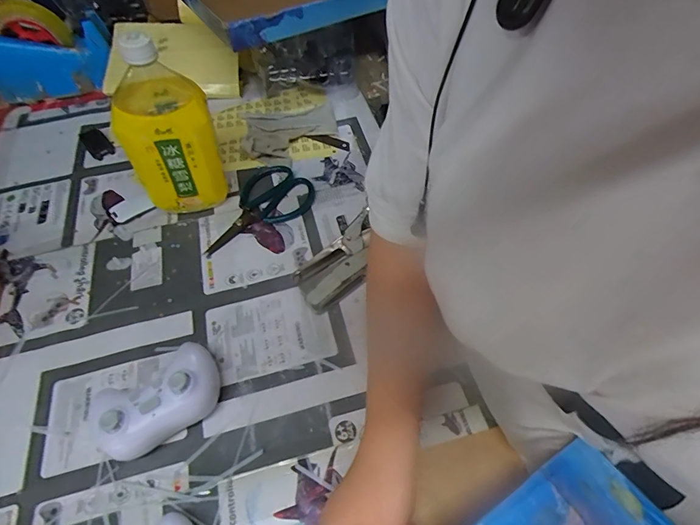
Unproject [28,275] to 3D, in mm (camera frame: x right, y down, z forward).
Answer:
(-387, 16, 478)

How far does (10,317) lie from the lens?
447 mm

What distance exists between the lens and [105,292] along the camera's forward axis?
1.500ft

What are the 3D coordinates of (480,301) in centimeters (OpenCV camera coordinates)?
(6.6, 2.0, 20.2)

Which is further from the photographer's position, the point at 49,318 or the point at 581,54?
the point at 49,318

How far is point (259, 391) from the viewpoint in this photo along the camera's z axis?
0.388 metres

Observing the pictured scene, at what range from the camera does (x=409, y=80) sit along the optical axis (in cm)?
24.1

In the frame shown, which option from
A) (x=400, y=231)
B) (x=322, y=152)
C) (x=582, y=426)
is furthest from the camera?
(x=322, y=152)

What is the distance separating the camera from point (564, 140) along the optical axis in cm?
14.9

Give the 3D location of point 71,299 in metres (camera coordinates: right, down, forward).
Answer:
(-0.321, 0.043, 0.457)

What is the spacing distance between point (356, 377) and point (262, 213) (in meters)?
0.247

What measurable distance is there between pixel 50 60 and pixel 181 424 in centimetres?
62.1

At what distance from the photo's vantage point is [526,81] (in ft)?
0.512

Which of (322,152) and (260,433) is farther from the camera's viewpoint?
(322,152)

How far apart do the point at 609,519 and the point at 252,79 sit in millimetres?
713

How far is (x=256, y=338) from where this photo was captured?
417 millimetres

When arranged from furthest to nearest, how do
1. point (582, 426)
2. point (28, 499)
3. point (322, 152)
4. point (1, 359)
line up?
point (322, 152) → point (1, 359) → point (28, 499) → point (582, 426)

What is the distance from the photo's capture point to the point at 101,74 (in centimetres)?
65.7

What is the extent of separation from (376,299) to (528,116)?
7.09 inches

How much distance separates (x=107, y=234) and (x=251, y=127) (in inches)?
9.89

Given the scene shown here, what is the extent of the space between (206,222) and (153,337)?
0.157 metres

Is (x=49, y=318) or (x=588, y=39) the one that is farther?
(x=49, y=318)

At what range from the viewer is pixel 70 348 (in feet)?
1.388
